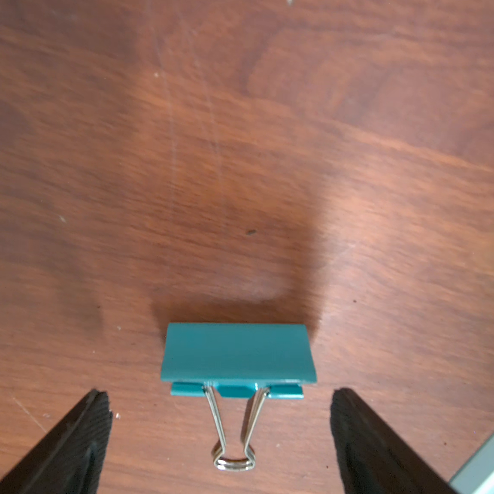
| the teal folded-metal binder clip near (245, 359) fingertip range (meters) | 0.017 |
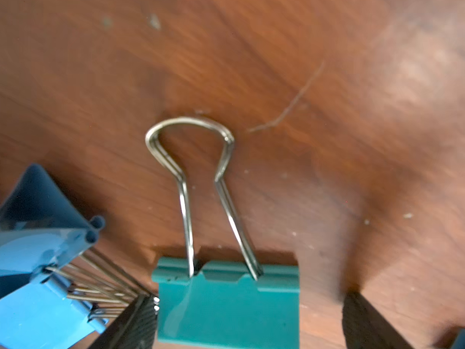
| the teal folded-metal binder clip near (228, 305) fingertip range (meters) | 0.014 |
